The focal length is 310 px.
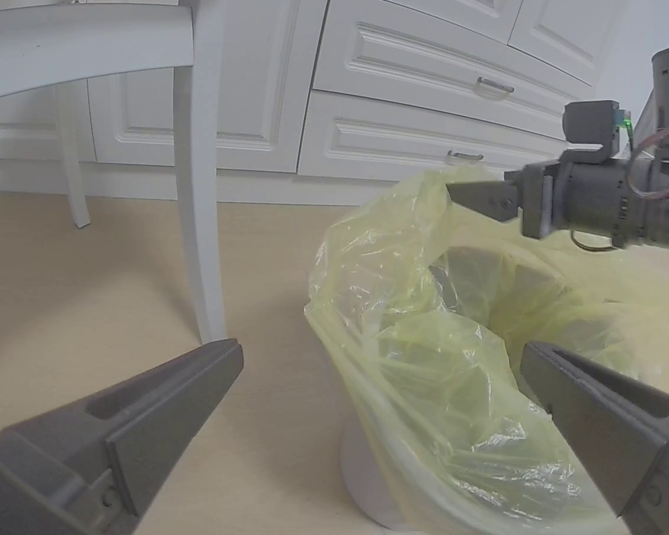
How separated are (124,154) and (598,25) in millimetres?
1146

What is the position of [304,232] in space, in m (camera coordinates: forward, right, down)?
(0.619, -0.061, -0.069)

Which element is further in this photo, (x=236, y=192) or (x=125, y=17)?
(x=236, y=192)

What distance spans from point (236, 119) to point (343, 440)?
522 millimetres

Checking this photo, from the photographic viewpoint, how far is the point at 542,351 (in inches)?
3.21

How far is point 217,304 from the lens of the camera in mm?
346

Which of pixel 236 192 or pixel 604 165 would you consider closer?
pixel 604 165

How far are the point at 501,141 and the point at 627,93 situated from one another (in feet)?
5.60

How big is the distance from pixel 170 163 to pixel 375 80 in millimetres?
422

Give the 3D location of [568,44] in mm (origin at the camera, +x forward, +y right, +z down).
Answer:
(479, 565, -518)

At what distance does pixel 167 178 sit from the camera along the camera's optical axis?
1.861 feet

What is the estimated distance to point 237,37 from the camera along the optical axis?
40.1 centimetres

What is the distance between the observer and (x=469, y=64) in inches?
19.39

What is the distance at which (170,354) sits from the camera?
0.39 metres

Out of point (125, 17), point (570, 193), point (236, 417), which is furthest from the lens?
point (236, 417)

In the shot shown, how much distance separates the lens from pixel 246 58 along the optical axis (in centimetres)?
43.0

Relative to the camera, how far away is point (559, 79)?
542mm

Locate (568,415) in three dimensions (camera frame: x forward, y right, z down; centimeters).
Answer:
(6.7, 6.0, 4.3)

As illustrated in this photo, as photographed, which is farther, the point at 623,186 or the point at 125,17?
the point at 623,186

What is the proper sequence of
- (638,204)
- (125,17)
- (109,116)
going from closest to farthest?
(125,17), (638,204), (109,116)

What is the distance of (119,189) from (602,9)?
4.038 ft

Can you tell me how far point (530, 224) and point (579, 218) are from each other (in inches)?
1.47

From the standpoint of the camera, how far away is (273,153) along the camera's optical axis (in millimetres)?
570
